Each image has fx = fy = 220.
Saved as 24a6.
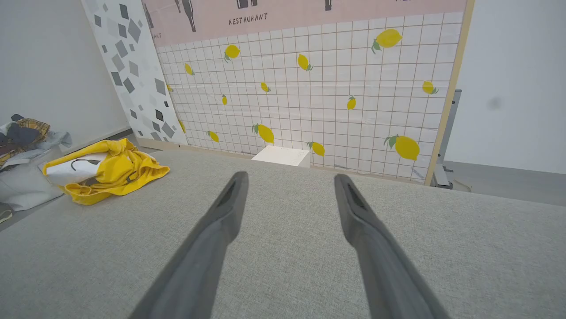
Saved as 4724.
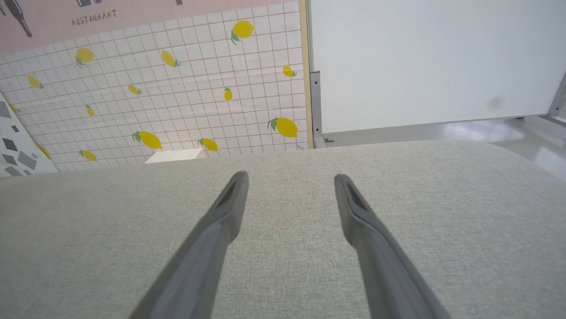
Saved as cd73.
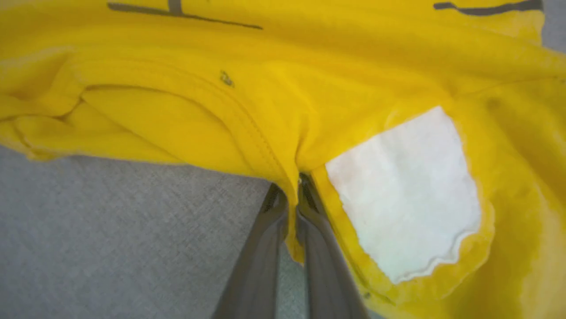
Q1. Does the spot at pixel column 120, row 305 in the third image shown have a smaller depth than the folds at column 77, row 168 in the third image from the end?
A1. Yes

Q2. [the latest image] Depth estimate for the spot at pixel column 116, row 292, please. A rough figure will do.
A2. 8 centimetres

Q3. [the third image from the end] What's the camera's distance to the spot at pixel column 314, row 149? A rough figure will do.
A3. 93 centimetres

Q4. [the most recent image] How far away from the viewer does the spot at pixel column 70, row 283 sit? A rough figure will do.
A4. 8 centimetres

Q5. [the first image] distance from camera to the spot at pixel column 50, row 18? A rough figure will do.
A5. 131 centimetres

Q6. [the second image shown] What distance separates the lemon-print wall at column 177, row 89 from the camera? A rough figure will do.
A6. 80 centimetres

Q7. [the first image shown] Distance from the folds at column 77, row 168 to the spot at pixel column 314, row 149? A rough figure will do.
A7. 76 centimetres

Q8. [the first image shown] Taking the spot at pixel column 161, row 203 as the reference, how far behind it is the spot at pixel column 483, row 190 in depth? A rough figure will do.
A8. 47 centimetres

